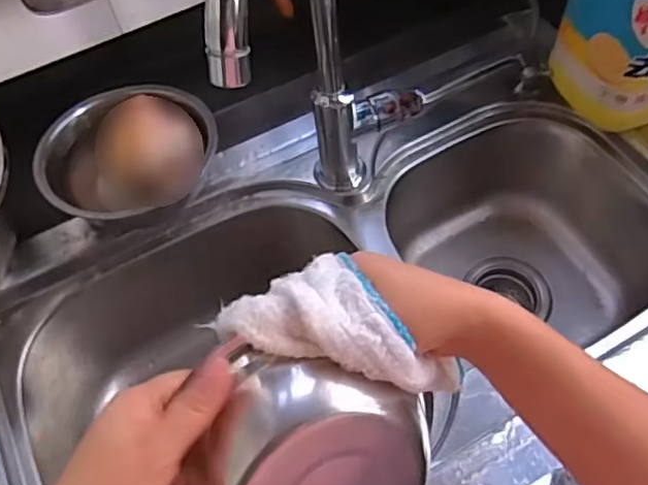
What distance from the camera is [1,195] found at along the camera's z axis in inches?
23.30

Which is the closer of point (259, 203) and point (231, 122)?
point (259, 203)

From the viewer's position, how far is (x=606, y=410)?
1.103ft

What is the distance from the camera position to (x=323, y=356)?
0.375 metres

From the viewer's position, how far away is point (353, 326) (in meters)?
0.365

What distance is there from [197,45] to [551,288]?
1.782 feet

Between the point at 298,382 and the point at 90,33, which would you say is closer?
the point at 298,382

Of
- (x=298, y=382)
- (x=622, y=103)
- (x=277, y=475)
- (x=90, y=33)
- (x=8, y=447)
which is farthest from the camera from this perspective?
(x=90, y=33)

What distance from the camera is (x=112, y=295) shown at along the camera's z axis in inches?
27.44

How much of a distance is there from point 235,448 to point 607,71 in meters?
0.503

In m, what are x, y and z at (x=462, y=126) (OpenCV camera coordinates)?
(0.157, -0.132, 0.724)

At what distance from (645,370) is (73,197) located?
0.575 metres

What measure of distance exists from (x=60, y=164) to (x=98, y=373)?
23.1cm

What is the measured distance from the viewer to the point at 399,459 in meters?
0.384

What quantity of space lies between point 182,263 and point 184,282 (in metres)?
0.025

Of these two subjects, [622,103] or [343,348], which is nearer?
[343,348]

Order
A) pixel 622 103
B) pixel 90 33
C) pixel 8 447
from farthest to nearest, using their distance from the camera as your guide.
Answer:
pixel 90 33
pixel 622 103
pixel 8 447

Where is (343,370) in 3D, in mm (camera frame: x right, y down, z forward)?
(11, 73, 372)

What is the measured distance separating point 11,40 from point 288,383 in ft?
1.667

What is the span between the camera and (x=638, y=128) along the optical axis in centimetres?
71.0

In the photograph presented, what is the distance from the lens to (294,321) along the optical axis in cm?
37.6

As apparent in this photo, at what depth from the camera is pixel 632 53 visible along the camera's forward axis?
59.5 cm

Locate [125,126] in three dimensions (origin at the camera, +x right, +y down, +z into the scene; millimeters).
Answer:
(-212, -125, 699)
